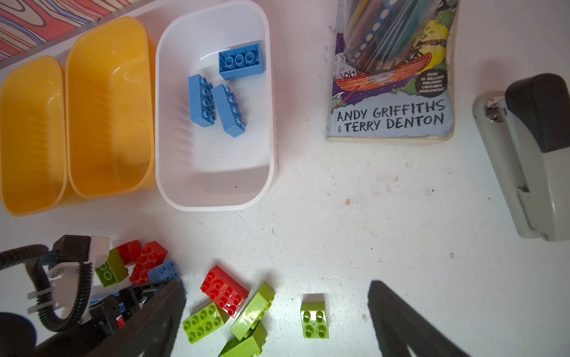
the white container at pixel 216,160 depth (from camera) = 314 mm
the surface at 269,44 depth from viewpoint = 234 mm
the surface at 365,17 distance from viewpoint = 188 mm
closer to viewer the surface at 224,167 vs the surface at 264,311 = The surface at 264,311
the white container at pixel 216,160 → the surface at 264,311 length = 211 mm
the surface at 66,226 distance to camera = 394 mm
